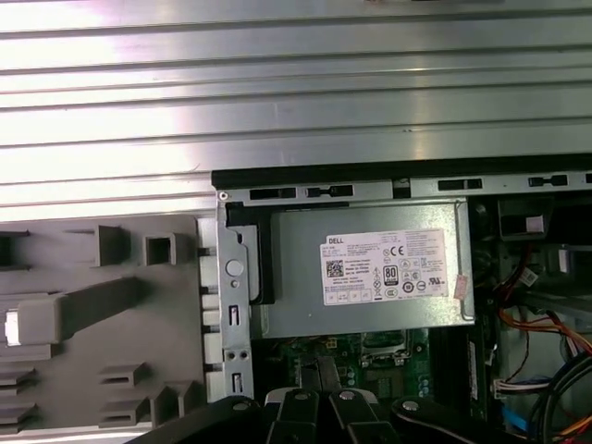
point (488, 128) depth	39.3 cm
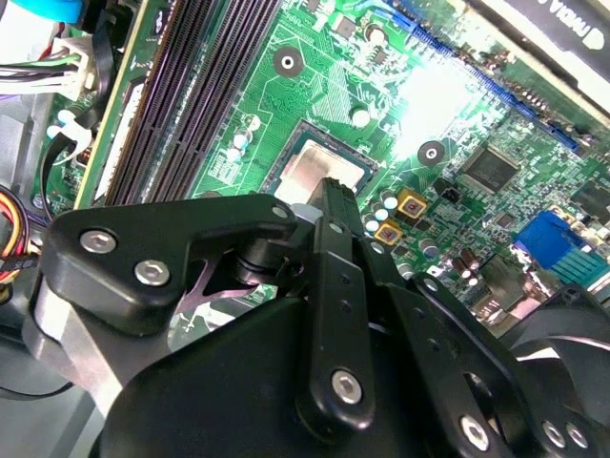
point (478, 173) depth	17.3 cm
